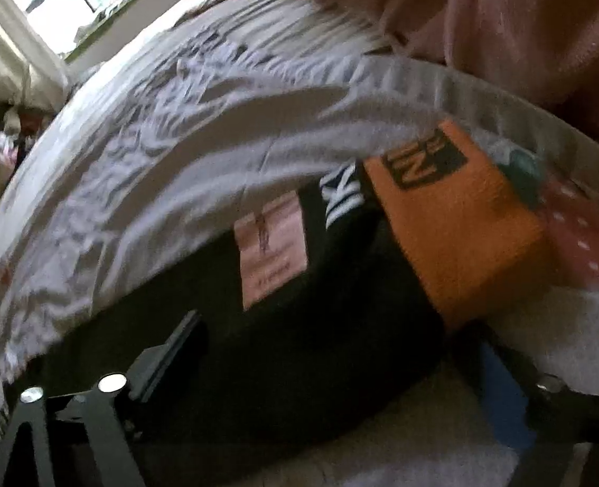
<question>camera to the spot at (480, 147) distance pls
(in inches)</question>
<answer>5 inches</answer>
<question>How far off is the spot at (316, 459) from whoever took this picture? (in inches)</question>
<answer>4 inches</answer>
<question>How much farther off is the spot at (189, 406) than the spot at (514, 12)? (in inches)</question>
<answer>3 inches</answer>
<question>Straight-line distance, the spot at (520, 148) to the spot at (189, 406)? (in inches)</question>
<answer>7 inches</answer>
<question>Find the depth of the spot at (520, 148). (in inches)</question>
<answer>4 inches</answer>
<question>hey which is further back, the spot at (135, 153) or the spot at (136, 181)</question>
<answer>The spot at (135, 153)</answer>
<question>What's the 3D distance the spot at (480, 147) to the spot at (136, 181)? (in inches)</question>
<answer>10 inches</answer>
